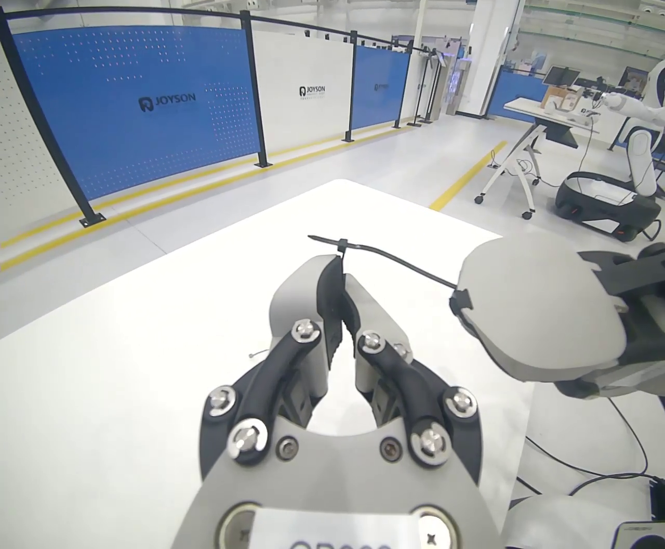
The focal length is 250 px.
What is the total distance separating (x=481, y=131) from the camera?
438.2 centimetres

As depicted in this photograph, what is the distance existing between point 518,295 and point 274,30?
2.997 m

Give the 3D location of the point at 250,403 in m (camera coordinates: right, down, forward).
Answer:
(-0.025, 0.036, 0.068)

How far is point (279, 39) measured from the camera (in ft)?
6.684

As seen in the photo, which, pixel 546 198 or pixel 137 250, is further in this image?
pixel 546 198

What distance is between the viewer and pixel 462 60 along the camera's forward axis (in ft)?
15.029

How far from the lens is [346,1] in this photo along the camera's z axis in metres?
4.128

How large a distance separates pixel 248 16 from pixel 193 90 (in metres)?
0.721

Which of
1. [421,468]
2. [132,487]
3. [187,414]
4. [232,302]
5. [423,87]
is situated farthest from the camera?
[423,87]

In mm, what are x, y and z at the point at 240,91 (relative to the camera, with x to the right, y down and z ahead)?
(-816, -1523, 1990)

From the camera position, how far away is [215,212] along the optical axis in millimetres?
1823

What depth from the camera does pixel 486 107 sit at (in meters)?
5.017

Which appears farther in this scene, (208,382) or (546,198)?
(546,198)

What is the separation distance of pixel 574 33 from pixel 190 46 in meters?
5.652

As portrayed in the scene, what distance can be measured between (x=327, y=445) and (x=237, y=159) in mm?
2870

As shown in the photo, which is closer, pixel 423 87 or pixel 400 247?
pixel 400 247

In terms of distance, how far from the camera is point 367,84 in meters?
3.186

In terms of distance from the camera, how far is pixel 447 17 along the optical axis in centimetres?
432.0

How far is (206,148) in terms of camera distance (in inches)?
79.20

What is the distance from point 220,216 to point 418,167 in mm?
2203

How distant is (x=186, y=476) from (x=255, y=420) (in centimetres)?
24.5

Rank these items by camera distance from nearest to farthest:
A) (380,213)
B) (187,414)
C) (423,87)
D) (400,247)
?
(187,414) → (400,247) → (380,213) → (423,87)

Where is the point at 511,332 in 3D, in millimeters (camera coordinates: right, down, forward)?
(60, 20, 85)
